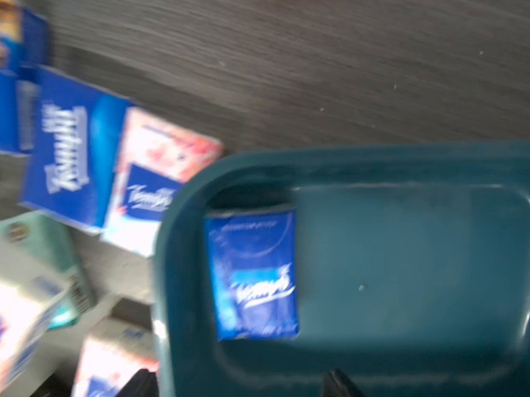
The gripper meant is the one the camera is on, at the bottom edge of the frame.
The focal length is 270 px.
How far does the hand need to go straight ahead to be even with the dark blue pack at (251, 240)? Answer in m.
0.067 m.
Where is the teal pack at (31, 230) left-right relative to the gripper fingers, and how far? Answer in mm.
137 mm left.
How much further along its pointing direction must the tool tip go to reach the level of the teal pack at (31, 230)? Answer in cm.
8.4 cm.
